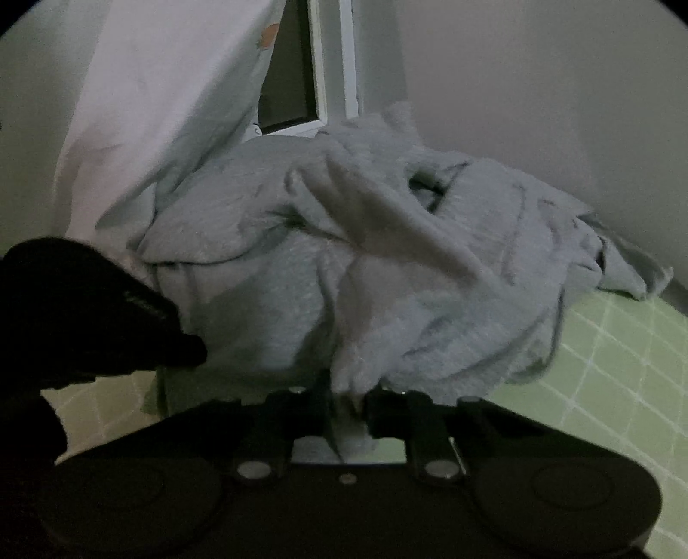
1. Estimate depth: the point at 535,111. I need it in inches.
10.7
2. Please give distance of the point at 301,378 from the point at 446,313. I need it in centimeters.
6.3
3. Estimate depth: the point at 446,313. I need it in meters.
0.118
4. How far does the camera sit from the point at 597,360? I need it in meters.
0.179
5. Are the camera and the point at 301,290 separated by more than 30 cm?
No.
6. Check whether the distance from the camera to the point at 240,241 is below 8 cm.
No.
